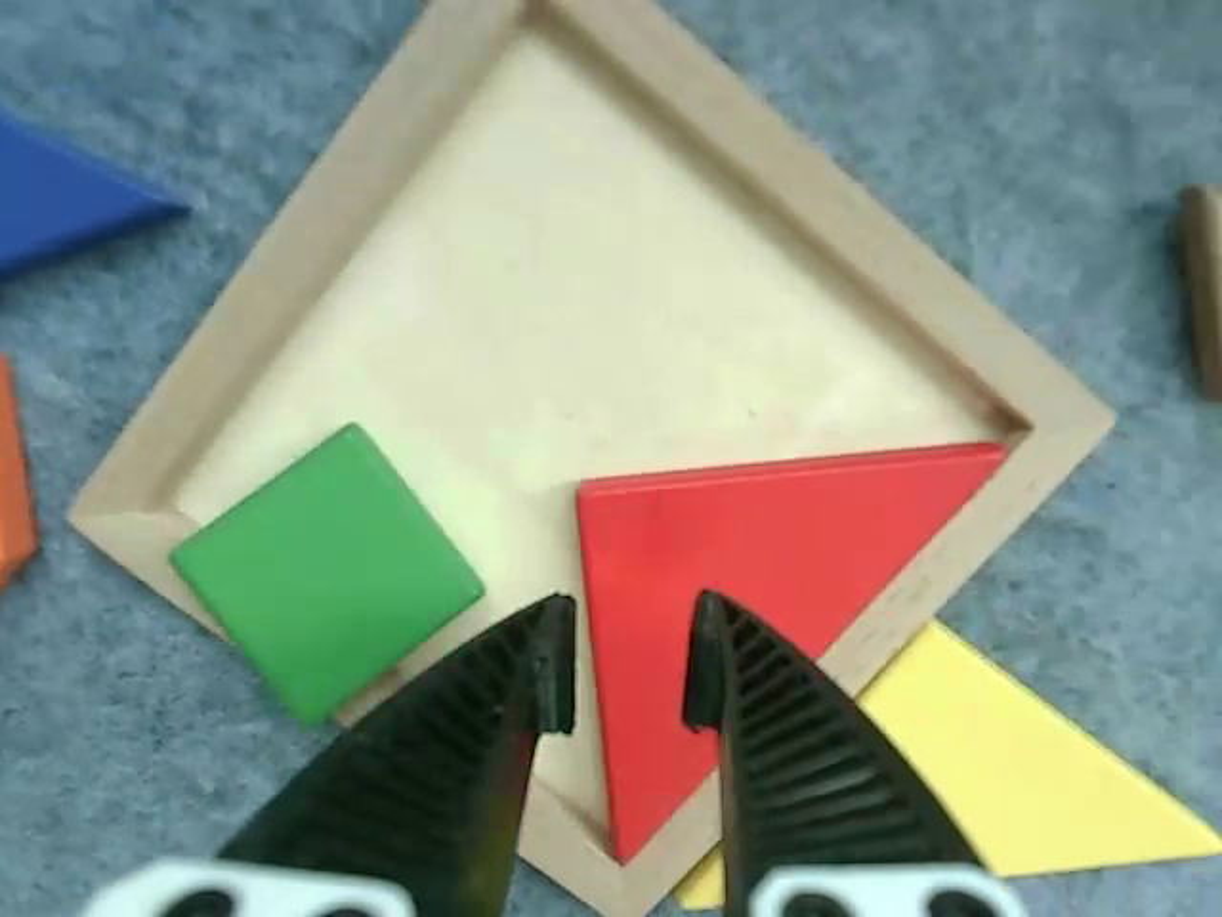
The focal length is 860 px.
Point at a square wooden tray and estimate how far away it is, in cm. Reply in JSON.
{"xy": [289, 258], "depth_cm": 13.4}
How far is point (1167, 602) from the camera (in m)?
0.148
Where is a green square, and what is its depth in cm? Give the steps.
Position in the image: (329, 566)
Endpoints: (238, 643), (419, 501)
Span in the image = √((419 - 238)² + (643 - 501)²) = 230 px
Actual span ≈ 3.7 cm
Distance from the camera = focal length × actual span / span in the image = 860 × 3.7 / 230 = 13.8 cm
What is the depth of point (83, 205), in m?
0.132
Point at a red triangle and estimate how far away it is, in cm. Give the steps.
Position in the image: (764, 545)
Endpoints: (622, 476), (813, 655)
Span in the image = √((813 - 622)² + (655 - 476)²) = 262 px
Actual span ≈ 4.4 cm
Distance from the camera = focal length × actual span / span in the image = 860 × 4.4 / 262 = 14.4 cm
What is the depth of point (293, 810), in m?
0.082
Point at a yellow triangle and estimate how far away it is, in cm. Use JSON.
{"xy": [993, 755], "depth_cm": 14.5}
